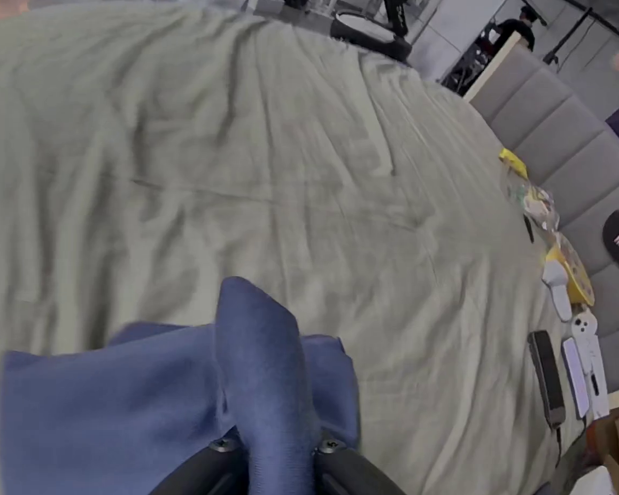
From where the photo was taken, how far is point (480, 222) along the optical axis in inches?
19.71

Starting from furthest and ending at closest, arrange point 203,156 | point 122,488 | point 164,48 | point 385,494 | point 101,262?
point 164,48, point 203,156, point 101,262, point 122,488, point 385,494

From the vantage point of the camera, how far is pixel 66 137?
247mm

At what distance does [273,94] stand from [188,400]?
44.1cm

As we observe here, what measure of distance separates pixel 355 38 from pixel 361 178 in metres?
2.559

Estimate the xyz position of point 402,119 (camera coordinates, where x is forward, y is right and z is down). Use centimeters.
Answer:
(59.7, 19.7, -27.3)

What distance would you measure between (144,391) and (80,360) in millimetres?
47

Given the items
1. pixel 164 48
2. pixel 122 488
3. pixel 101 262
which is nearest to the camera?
pixel 122 488

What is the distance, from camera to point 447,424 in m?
0.251

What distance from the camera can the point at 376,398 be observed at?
236 mm

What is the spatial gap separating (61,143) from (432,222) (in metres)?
0.476

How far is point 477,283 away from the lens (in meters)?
0.396

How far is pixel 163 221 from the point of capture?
0.798ft

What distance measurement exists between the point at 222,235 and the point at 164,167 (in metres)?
0.098

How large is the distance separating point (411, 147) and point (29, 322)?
23.34 inches

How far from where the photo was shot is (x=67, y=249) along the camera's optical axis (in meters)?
0.191

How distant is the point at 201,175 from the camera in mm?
290

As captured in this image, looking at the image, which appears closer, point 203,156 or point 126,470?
point 126,470

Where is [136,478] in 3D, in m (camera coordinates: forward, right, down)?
(0.116, -0.096, 0.126)

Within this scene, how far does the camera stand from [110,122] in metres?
0.282

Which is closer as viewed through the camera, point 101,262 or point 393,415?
point 101,262

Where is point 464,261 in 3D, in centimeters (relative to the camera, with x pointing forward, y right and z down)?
(40.9, 22.6, 1.4)

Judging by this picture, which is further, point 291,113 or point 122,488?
point 291,113
